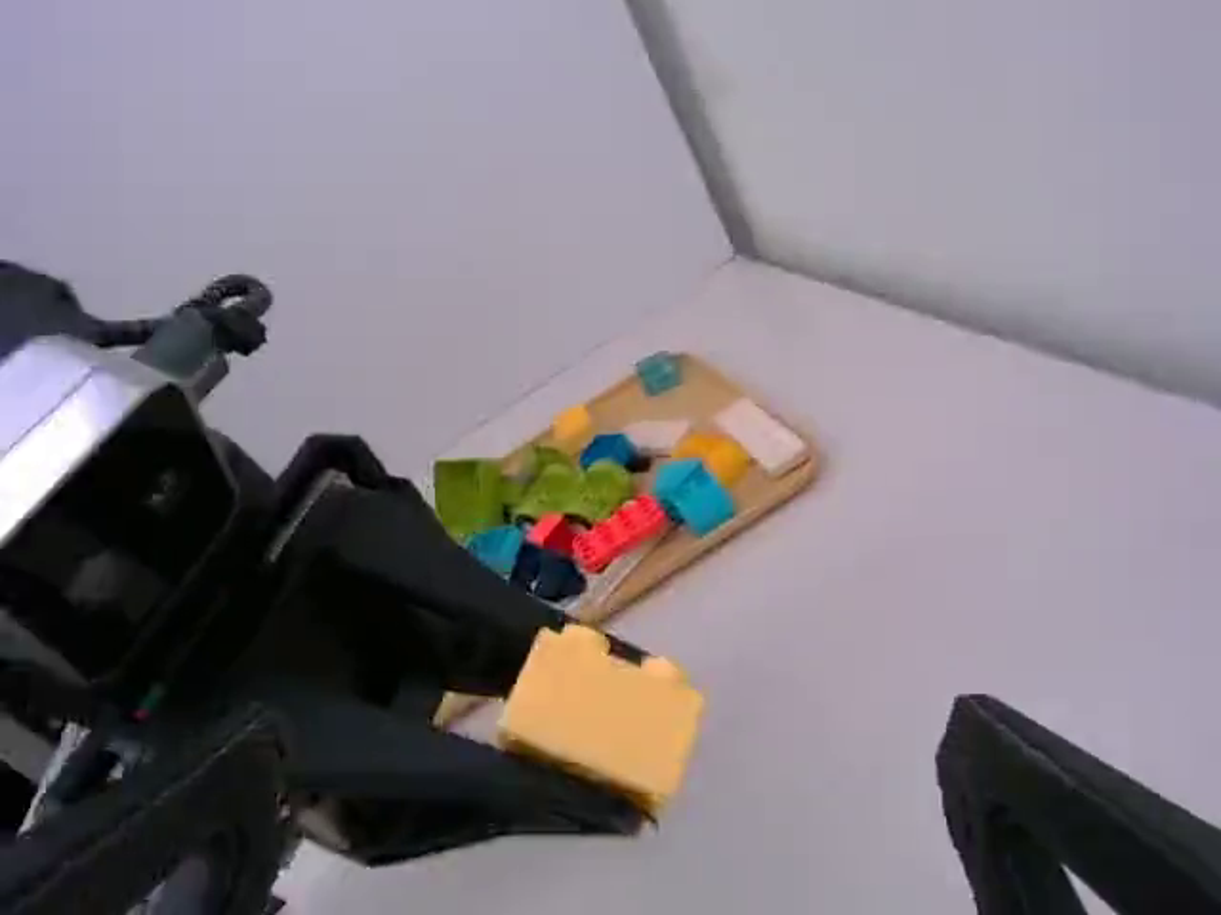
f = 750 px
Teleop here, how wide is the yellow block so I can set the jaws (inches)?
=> Approx. 0.8 in
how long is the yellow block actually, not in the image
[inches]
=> Approx. 1.3 in
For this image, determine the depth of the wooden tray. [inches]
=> Approx. 25.0 in
